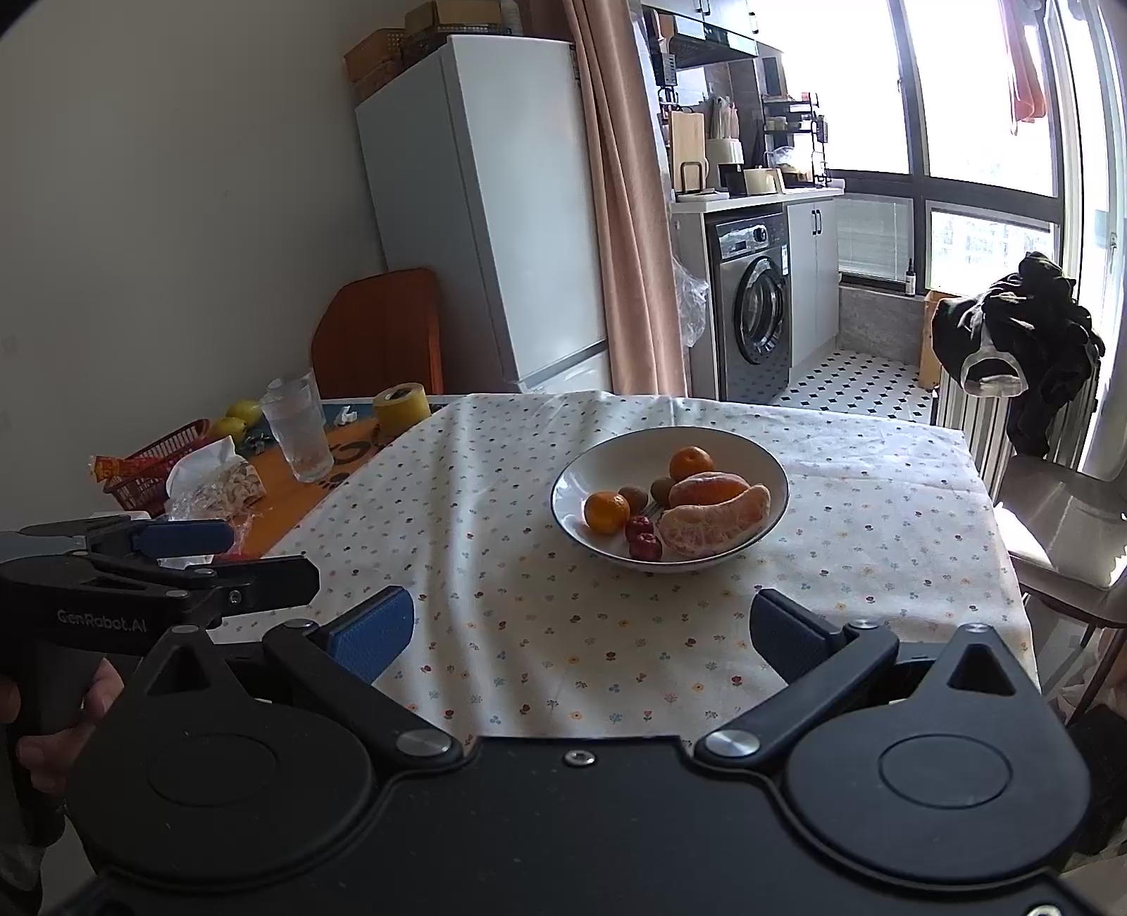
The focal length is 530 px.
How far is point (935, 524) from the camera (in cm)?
38.8
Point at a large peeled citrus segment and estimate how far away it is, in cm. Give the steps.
Pixel: (698, 533)
Opposite edges: (662, 539), (768, 510)
Apparent size = sqrt((768 - 662)^2 + (539 - 510)^2) = 110 px
Physical size: about 8.7 cm
Depth = focal length * physical size / apparent size = 530 * 8.7 / 110 = 41.9 cm
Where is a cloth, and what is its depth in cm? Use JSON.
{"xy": [534, 638], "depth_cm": 37.1}
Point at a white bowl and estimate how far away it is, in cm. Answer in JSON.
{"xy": [632, 459], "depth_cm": 51.7}
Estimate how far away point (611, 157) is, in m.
1.201
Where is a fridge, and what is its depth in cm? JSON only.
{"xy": [475, 141], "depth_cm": 97.6}
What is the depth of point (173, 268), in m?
0.982
